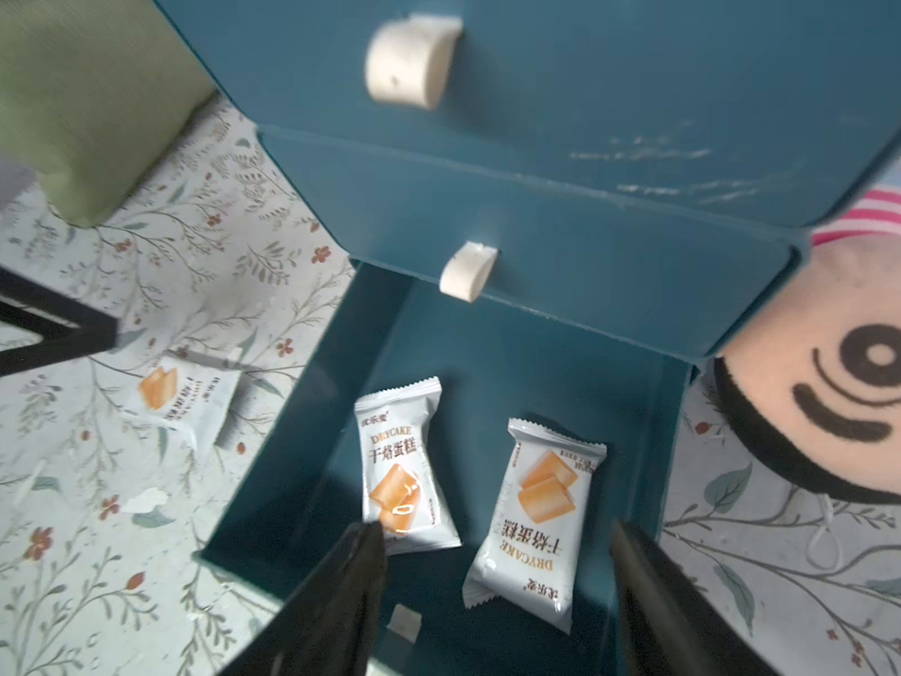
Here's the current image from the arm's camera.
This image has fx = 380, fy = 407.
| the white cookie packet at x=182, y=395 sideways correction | 22 cm left |
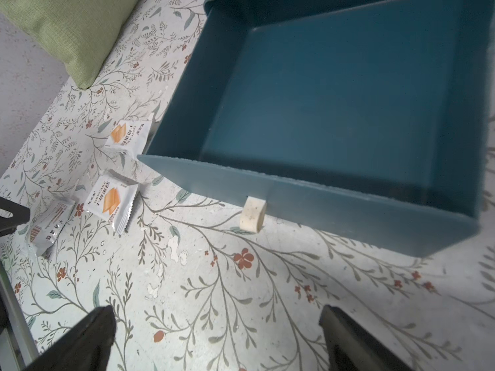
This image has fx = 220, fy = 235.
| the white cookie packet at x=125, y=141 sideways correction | 12 cm left |
